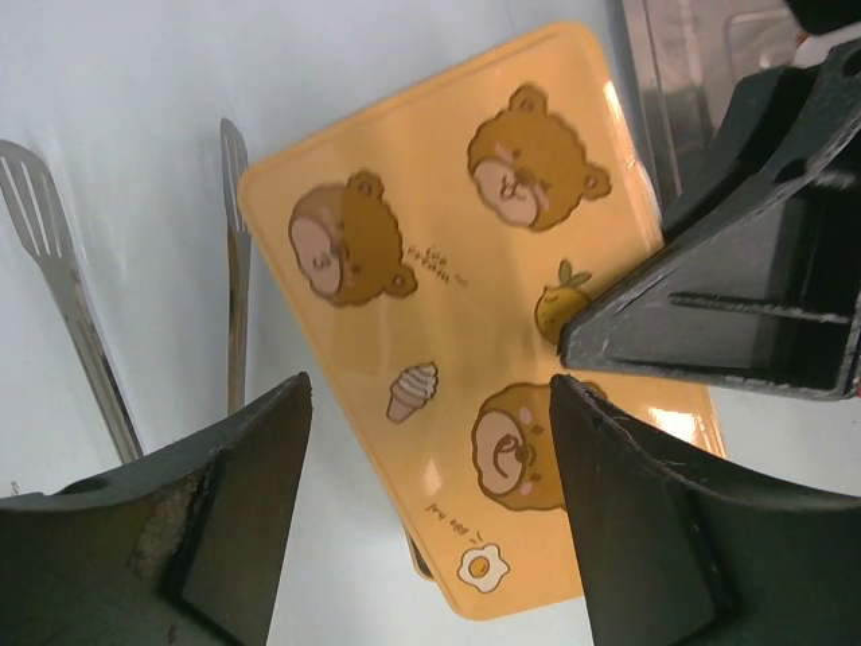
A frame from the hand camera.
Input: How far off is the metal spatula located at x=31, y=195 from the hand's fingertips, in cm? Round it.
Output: 25 centimeters.
